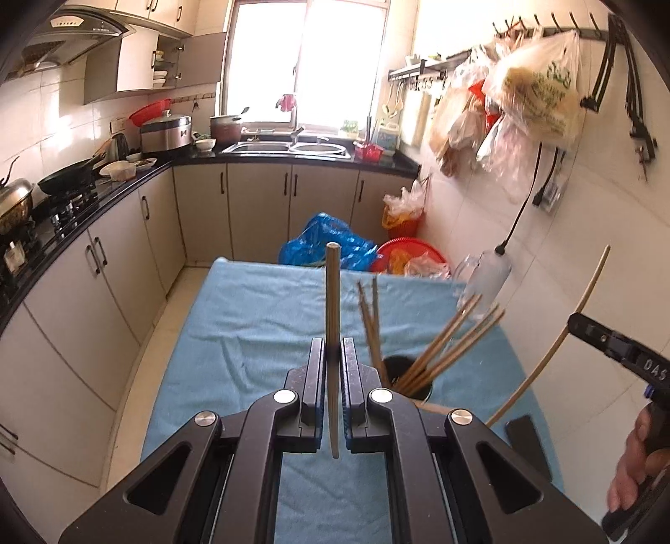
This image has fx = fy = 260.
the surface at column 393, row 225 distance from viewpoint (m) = 1.24
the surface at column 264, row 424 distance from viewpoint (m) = 0.06
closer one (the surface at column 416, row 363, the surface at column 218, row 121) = surface at column 416, row 363
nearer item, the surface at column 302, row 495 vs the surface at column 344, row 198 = surface at column 302, row 495
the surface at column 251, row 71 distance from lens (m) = 1.35
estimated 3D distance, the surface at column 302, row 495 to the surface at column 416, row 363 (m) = 0.23
